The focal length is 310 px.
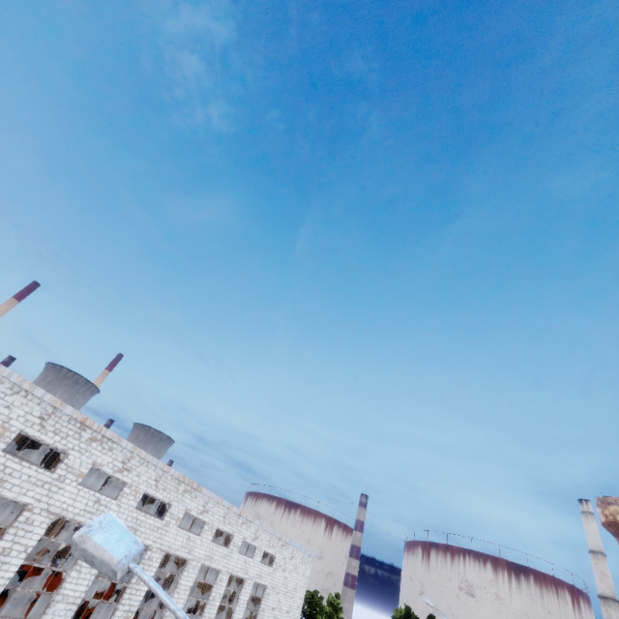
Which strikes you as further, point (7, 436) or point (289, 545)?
point (289, 545)

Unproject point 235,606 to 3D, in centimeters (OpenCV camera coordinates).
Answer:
(-675, 2712, 2822)

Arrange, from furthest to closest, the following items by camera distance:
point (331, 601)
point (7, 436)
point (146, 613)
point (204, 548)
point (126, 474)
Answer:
point (331, 601) → point (146, 613) → point (204, 548) → point (126, 474) → point (7, 436)

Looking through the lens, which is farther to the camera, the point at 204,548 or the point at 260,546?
the point at 260,546

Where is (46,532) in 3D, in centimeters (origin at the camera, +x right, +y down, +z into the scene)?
(-2617, 2222, 3084)

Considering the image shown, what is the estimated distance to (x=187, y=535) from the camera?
2380 centimetres

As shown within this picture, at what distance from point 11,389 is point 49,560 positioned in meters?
45.6

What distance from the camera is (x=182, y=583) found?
23219 millimetres

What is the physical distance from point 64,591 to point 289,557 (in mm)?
26248

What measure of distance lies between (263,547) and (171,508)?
48.2 ft

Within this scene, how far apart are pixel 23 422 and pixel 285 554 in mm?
32265

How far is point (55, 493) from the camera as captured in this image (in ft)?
54.3

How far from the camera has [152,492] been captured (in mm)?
21438

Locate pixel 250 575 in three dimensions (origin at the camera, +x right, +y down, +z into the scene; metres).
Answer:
(-5.69, 25.90, 30.08)

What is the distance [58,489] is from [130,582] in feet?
28.7

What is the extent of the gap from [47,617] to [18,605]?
140 inches

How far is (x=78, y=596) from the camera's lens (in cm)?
1728

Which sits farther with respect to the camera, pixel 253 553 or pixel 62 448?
pixel 253 553

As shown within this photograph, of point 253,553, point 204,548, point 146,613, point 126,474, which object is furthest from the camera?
point 146,613

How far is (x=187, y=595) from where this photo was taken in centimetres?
2355

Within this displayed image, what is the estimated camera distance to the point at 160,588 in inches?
140

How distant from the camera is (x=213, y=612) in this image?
25.7m

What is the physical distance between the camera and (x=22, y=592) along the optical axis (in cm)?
2544
